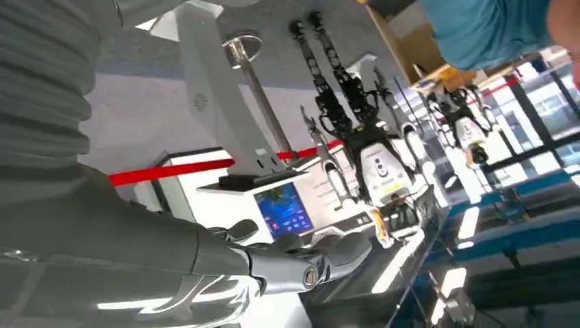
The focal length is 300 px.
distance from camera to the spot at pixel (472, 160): 137.6 inches.
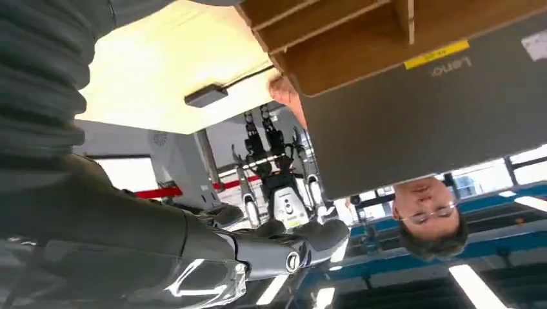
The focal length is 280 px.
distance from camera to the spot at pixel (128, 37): 12.0 inches.
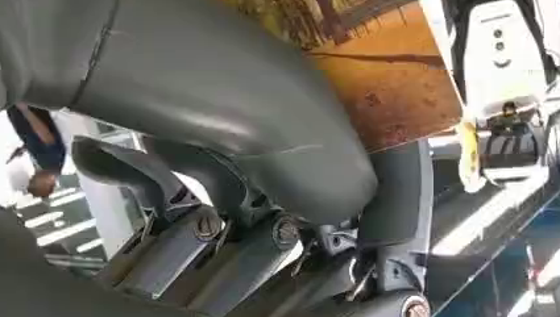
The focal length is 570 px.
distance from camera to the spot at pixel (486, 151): 79.3 inches.
